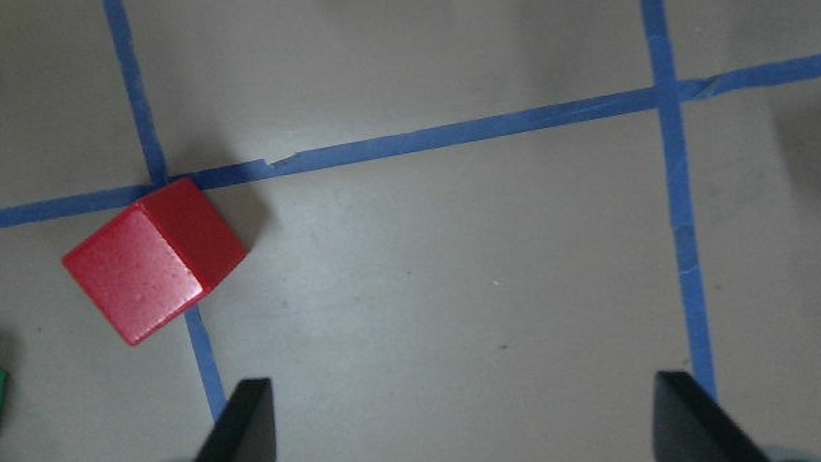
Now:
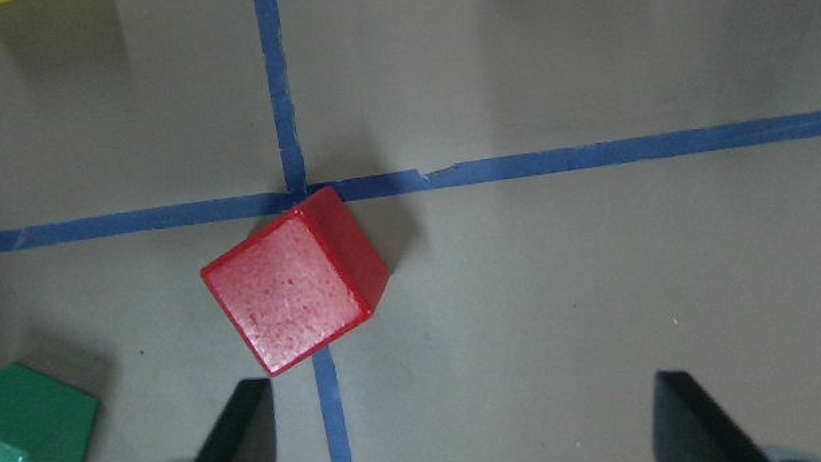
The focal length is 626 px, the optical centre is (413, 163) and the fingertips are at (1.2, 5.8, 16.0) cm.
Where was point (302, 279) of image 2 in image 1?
[147, 263]
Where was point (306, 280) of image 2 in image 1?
[151, 264]
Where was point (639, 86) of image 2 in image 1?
[450, 79]
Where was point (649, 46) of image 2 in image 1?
[455, 43]
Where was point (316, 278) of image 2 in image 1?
[160, 261]
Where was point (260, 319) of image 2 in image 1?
[117, 299]
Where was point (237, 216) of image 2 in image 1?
[110, 206]
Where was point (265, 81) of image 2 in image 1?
[123, 86]
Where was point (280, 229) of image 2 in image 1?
[126, 220]
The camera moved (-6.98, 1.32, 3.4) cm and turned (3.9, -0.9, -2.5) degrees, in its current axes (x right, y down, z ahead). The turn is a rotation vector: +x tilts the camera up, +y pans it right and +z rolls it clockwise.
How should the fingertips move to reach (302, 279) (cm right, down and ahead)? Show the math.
In image 1: (147, 263)
Lens distortion: small
Without the rotation = (147, 263) rotated by (-3.9, 0.9, 2.5) degrees = (150, 295)
Disparity in x = 150 − 302 = -152 px
Pixels from centre = 150 − 413 = -263 px
Depth = (focal length × move right − pixels from centre × move ahead) ÷ disparity = (626 × (-6.98) − (-263) × 3.4) ÷ (-152) = (-4369.48 − (-894.2)) ÷ (-152) = -3475.28 ÷ (-152) = 22.9 cm
Right of the camera = (x − centre x) × depth ÷ focal length = (302 − 413) × 22.9 ÷ 626 = -4.1 cm
Down from the camera = (y − centre y) × depth ÷ focal length = (279 − 163) × 22.9 ÷ 626 = 4.2 cm
From the fingertips = (right, down, depth) − fingertips = (-4.1, 4.2, 22.9) − (1.2, 5.8, 16.0) = (-5.3, -1.6, 6.9) cm
If I closed now, would that point be between the fingertips? no
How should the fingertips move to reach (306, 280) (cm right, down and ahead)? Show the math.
In image 1: (151, 264)
Lens distortion: small
Without the rotation = (151, 264) rotated by (-3.9, 0.9, 2.5) degrees = (154, 296)
Disparity in x = 154 − 306 = -152 px
Pixels from centre = 154 − 413 = -259 px
Depth = (focal length × move right − pixels from centre × move ahead) ÷ disparity = (626 × (-6.98) − (-259) × 3.4) ÷ (-152) = (-4369.48 − (-880.6)) ÷ (-152) = -3488.88 ÷ (-152) = 23.0 cm
Right of the camera = (x − centre x) × depth ÷ focal length = (306 − 413) × 23.0 ÷ 626 = -3.9 cm
Down from the camera = (y − centre y) × depth ÷ focal length = (280 − 163) × 23.0 ÷ 626 = 4.3 cm
From the fingertips = (right, down, depth) − fingertips = (-3.9, 4.3, 23.0) − (1.2, 5.8, 16.0) = (-5.1, -1.5, 7.0) cm
If I closed now, would that point be between the fingertips? no
